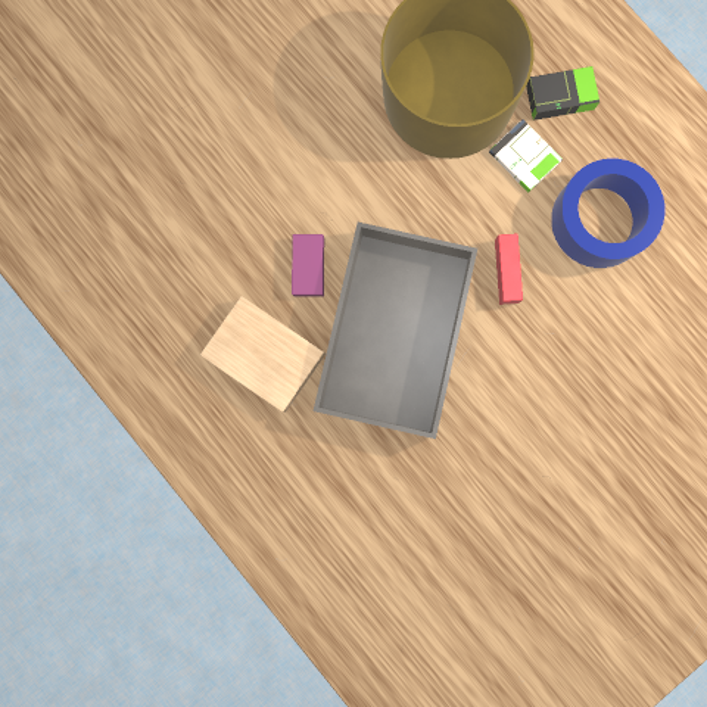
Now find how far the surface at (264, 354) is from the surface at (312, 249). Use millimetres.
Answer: 128 millimetres
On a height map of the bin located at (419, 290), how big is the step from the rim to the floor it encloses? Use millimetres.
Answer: 39 millimetres
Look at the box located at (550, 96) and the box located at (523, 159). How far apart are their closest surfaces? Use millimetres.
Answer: 11 millimetres
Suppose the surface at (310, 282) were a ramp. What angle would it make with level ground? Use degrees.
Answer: 0 degrees
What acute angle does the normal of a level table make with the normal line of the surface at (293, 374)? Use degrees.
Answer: 0 degrees
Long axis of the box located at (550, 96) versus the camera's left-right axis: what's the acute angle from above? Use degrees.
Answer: 10 degrees
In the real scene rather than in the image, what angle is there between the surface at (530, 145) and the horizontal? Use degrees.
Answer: 0 degrees
